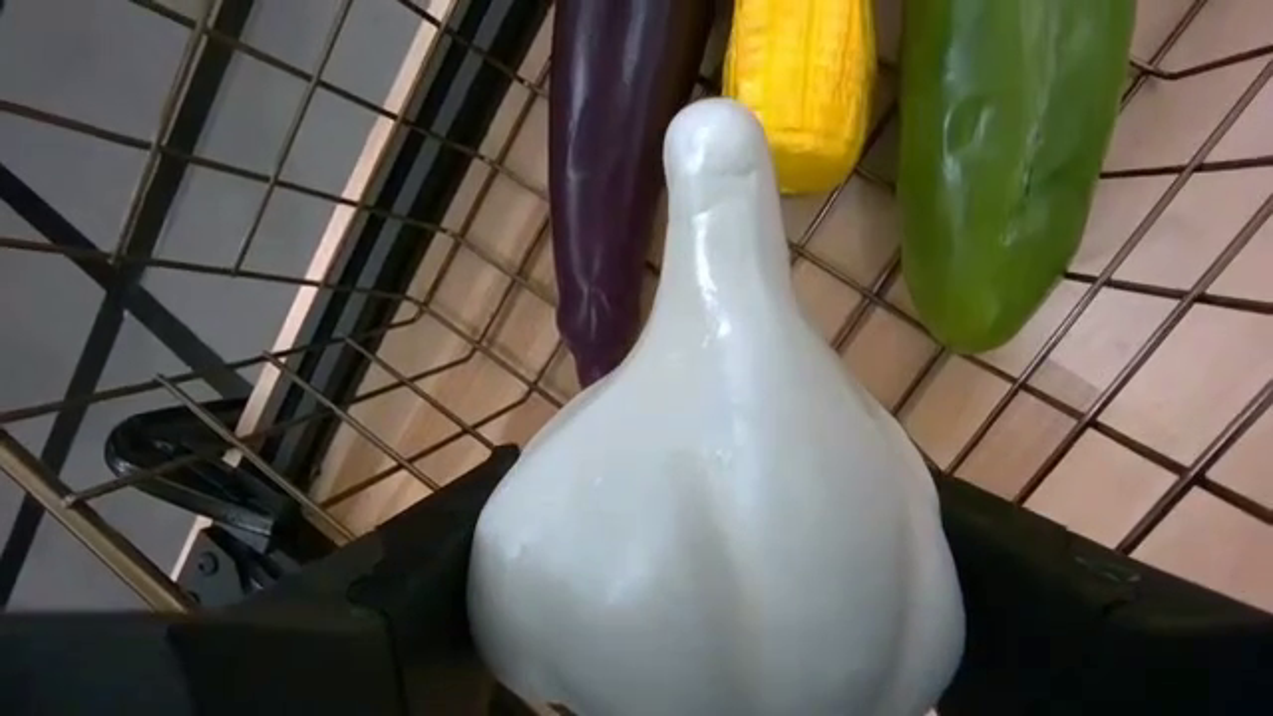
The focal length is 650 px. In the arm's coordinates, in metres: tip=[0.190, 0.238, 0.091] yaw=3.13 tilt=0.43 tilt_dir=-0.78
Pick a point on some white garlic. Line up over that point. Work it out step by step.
White garlic: at (719, 498)
Where the gripper would land: (701, 476)
Error right in the picture ~ 0.012 m
Error up in the picture ~ 0.008 m (as if seen from straight overhead; perspective puts the point's pixel below the landing spot)
Picture right, in the arm's axes = (cos(yaw), sin(yaw)) = (cos(3.13), sin(3.13)) = (-1.000, 0.012)
Picture up, in the arm's axes = (-sin(yaw), cos(yaw)) = (-0.012, -1.000)
Move = error right * picture right + error up * picture up = 0.012 * (-1.000, 0.012) + 0.008 * (-0.012, -1.000) = (-0.012, -0.008) m
Target = tip + move = (0.190, 0.238) + (-0.012, -0.008) = (0.178, 0.230) m
Length of the move = sqrt((-0.012)**2 + (-0.008)**2) = 0.014 m
Already lined up (within 0.02 m)? 0.014 < 0.02, so yes
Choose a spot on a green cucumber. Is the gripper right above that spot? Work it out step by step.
Green cucumber: at (1005, 162)
Where the gripper would land: (701, 476)
Error right in the picture ~ 0.056 m
Error up in the picture ~ 0.062 m
Picture right, in the arm's axes = (cos(yaw), sin(yaw)) = (cos(3.13), sin(3.13)) = (-1.000, 0.012)
Picture up, in the arm's axes = (-sin(yaw), cos(yaw)) = (-0.012, -1.000)
Move = error right * picture right + error up * picture up = 0.056 * (-1.000, 0.012) + 0.062 * (-0.012, -1.000) = (-0.057, -0.061) m
Target = tip + move = (0.190, 0.238) + (-0.057, -0.061) = (0.133, 0.177) m
Length of the move = sqrt((-0.057)**2 + (-0.061)**2) = 0.083 m
Lined up (within 0.02 m)? 0.083 >= 0.02, so no
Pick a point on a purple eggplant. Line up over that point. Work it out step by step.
Purple eggplant: at (607, 162)
Where the gripper would land: (701, 476)
Error right in the picture ~ -0.040 m
Error up in the picture ~ 0.070 m
Picture right, in the arm's axes = (cos(yaw), sin(yaw)) = (cos(3.13), sin(3.13)) = (-1.000, 0.012)
Picture up, in the arm's axes = (-sin(yaw), cos(yaw)) = (-0.012, -1.000)
Move = error right * picture right + error up * picture up = -0.040 * (-1.000, 0.012) + 0.070 * (-0.012, -1.000) = (0.039, -0.070) m
Target = tip + move = (0.190, 0.238) + (0.039, -0.070) = (0.229, 0.168) m
Length of the move = sqrt(0.039**2 + (-0.070)**2) = 0.080 m
Already lined up (within 0.02 m)? 0.080 >= 0.02, so no
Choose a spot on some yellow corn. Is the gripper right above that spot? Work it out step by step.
Yellow corn: at (800, 78)
Where the gripper would land: (701, 476)
Error right in the picture ~ 0.012 m
Error up in the picture ~ 0.083 m
Picture right, in the arm's axes = (cos(yaw), sin(yaw)) = (cos(3.13), sin(3.13)) = (-1.000, 0.012)
Picture up, in the arm's axes = (-sin(yaw), cos(yaw)) = (-0.012, -1.000)
Move = error right * picture right + error up * picture up = 0.012 * (-1.000, 0.012) + 0.083 * (-0.012, -1.000) = (-0.013, -0.083) m
Target = tip + move = (0.190, 0.238) + (-0.013, -0.083) = (0.177, 0.155) m
Length of the move = sqrt((-0.013)**2 + (-0.083)**2) = 0.084 m
Lined up (within 0.02 m)? 0.084 >= 0.02, so no
